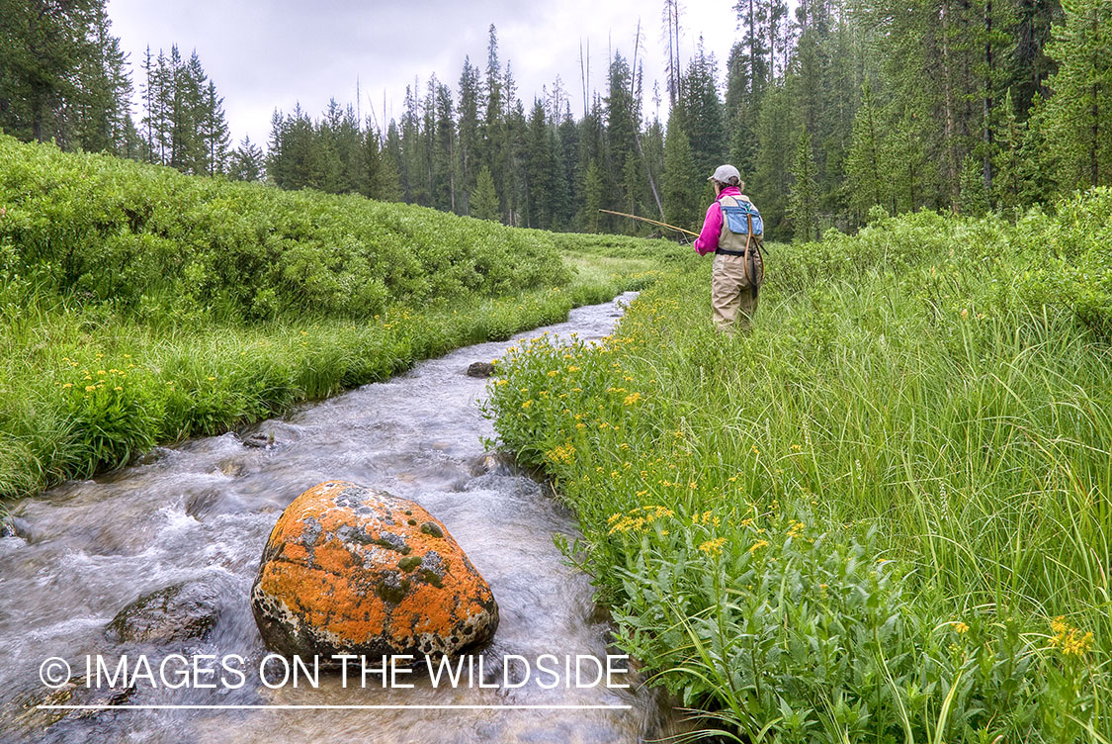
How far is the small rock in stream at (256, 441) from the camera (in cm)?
591.4
